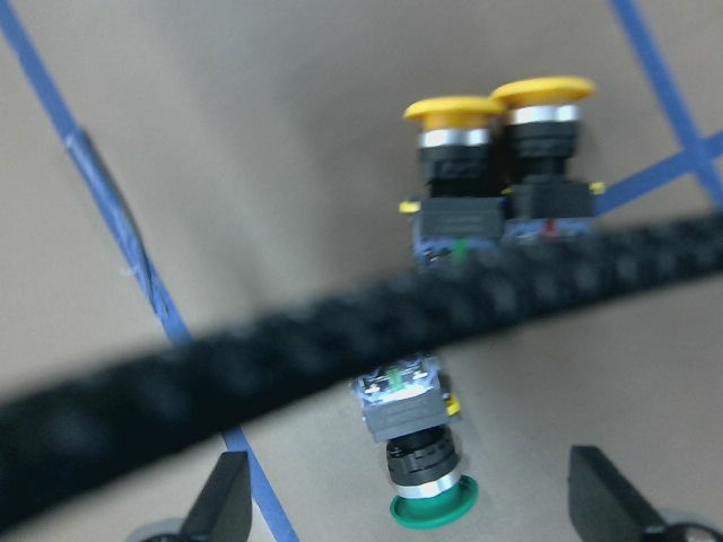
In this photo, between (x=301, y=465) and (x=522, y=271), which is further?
(x=301, y=465)

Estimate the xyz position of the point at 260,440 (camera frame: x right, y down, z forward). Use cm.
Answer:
(-4.9, 7.8, 24.4)

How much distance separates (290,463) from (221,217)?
11.9 centimetres

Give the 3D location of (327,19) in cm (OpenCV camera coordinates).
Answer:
(-1.6, -11.1, 23.0)

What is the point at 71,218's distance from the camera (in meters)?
0.237

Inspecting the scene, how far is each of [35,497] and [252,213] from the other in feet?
0.443

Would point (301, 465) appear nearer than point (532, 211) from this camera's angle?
No

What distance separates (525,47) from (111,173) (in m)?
0.193

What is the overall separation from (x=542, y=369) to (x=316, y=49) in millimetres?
176

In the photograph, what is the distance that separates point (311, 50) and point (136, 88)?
0.262 feet

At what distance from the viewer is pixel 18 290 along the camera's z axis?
240 millimetres

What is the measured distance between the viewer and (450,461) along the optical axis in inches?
8.49

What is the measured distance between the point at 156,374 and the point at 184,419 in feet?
0.056

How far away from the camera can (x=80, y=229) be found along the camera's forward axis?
0.237m

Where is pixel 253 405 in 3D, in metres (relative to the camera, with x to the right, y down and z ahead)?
(-0.039, 0.046, 0.182)

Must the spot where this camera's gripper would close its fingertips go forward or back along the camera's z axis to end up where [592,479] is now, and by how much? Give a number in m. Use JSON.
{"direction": "back", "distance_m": 0.031}

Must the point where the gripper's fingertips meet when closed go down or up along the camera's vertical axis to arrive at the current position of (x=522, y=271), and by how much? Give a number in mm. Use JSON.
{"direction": "up", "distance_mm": 58}

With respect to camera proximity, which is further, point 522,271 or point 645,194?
point 645,194

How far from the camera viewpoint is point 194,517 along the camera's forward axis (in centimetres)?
11.3

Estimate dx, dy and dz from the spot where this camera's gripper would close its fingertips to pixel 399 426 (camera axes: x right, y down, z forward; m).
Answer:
(0.002, 0.004, 0.051)

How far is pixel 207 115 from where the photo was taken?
9.17 inches

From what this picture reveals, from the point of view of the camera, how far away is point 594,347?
0.238 meters

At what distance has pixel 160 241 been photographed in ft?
0.778

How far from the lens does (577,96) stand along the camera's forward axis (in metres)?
0.202

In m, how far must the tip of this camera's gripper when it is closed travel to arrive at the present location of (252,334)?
0.071
